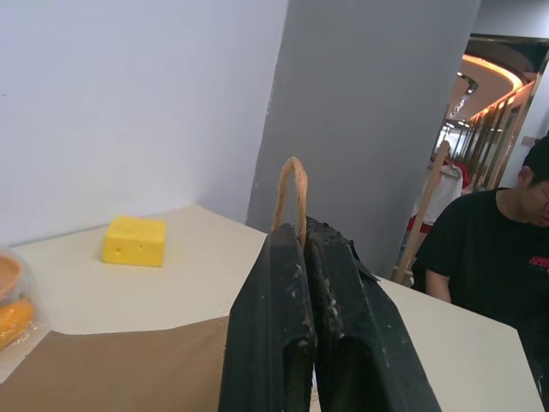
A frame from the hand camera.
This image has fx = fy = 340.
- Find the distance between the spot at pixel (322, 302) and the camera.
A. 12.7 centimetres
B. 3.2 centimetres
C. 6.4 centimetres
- C
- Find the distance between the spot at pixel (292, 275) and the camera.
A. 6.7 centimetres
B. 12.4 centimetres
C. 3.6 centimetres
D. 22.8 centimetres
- A
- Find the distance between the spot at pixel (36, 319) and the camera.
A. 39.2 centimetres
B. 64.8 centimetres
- A
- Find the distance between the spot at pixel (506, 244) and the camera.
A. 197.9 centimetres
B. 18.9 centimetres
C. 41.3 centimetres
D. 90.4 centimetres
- D
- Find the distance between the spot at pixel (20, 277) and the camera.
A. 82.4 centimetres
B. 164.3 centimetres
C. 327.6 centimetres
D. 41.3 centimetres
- D
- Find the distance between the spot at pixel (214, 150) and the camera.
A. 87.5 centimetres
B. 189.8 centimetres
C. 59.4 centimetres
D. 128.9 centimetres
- A
